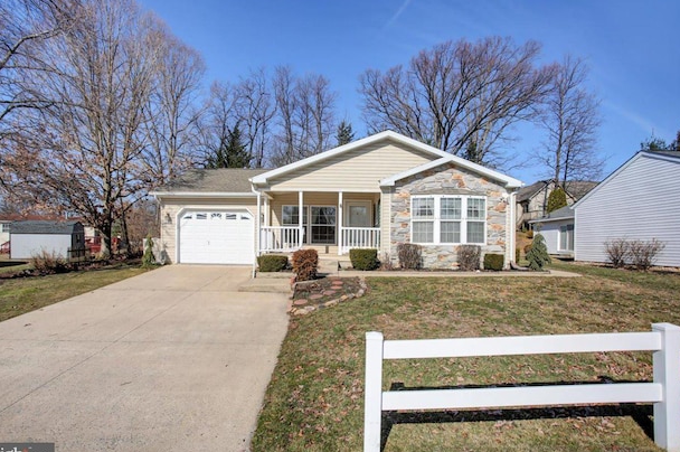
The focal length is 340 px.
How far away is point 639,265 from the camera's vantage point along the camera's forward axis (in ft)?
48.0

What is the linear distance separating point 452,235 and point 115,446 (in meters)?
10.5

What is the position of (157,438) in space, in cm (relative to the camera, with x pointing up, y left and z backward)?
(-194, 168, -305)

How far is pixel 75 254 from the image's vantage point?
18136 mm

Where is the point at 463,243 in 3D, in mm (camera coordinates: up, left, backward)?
(-594, -4206, -11552)

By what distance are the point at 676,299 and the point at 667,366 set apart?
650 centimetres

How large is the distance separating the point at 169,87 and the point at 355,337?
2490 cm

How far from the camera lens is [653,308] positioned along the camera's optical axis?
6.50 m

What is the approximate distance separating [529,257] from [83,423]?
41.2 feet

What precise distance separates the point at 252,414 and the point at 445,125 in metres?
29.3

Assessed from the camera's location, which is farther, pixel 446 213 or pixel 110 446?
pixel 446 213

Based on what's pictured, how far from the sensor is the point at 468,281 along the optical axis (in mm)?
8938

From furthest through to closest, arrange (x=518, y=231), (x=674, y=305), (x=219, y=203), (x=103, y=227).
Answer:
(x=518, y=231) → (x=103, y=227) → (x=219, y=203) → (x=674, y=305)

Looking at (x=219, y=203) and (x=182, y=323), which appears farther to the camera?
(x=219, y=203)

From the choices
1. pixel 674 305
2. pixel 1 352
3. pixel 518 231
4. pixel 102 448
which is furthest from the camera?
pixel 518 231

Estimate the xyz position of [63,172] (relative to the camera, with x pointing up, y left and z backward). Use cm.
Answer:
(231, 1207, -1458)

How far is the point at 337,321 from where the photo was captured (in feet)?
19.3

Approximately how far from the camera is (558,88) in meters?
29.6

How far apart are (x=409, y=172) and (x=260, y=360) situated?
833 centimetres

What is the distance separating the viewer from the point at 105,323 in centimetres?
639

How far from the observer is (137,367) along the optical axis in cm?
454

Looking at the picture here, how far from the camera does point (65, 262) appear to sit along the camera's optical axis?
1300 cm

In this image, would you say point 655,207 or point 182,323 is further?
point 655,207
